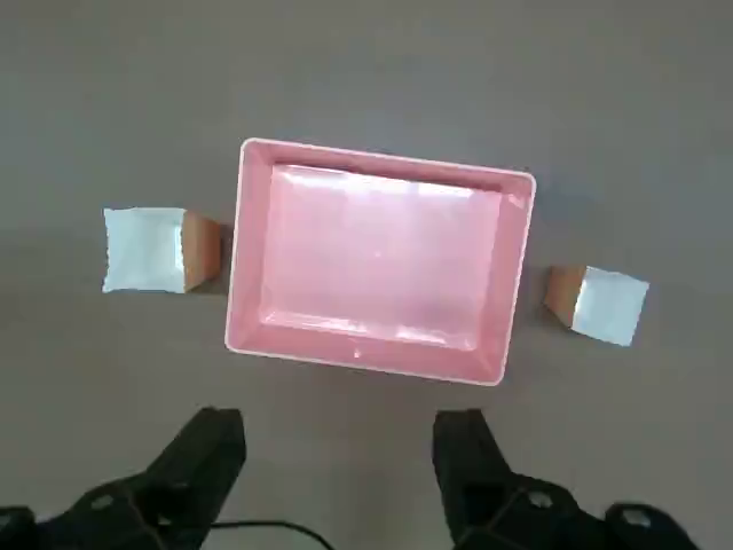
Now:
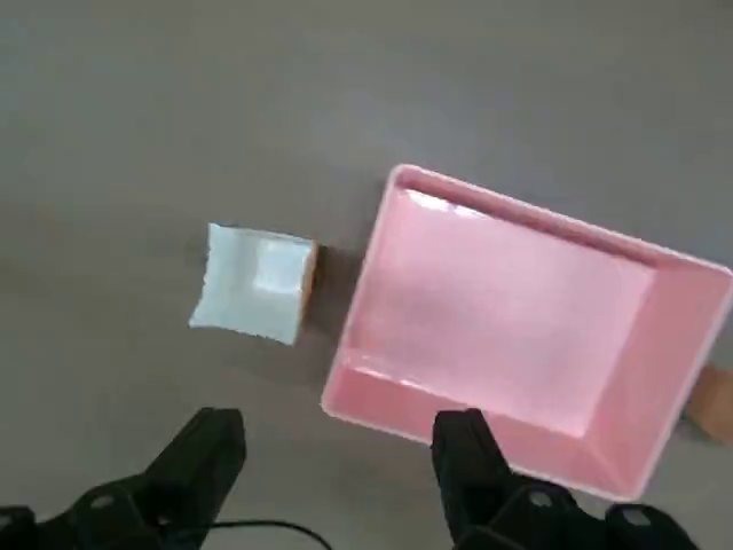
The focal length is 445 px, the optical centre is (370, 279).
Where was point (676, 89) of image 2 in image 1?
[482, 43]
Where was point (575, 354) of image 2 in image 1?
[452, 278]
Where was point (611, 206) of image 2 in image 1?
[452, 148]
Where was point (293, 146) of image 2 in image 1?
[185, 147]
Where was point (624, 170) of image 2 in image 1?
[456, 115]
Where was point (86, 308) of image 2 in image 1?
[45, 310]
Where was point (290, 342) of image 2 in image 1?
[182, 290]
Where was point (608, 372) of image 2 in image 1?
[484, 289]
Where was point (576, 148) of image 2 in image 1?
[412, 105]
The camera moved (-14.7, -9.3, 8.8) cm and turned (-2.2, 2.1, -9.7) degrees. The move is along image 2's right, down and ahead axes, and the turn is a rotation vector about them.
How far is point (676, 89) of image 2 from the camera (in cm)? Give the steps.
In image 1: (482, 43)
Lens distortion: small
With the camera's turn undone = (482, 43) rotated by (2.2, -2.1, 9.7) degrees = (507, 45)
Disparity in x = 507 - 676 = -169 px
Pixels from centre = 507 - 370 = 137 px
Depth = (focal length × move right - pixels from centre × move ahead) / disparity = (445 × (-14.7) - 137 × 8.8) / (-169) = (-6541.5 - 1205.6) / (-169) = -7747.1 / (-169) = 45.8 cm
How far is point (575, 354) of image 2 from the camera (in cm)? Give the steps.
In image 1: (452, 278)
Lens distortion: small
With the camera's turn undone = (452, 278) rotated by (2.2, -2.1, 9.7) degrees = (436, 273)
Disparity in x = 436 - 575 = -139 px
Pixels from centre = 436 - 370 = 66 px
Depth = (focal length × move right - pixels from centre × move ahead) / disparity = (445 × (-14.7) - 66 × 8.8) / (-139) = (-6541.5 - 580.8) / (-139) = -7122.3 / (-139) = 51.2 cm
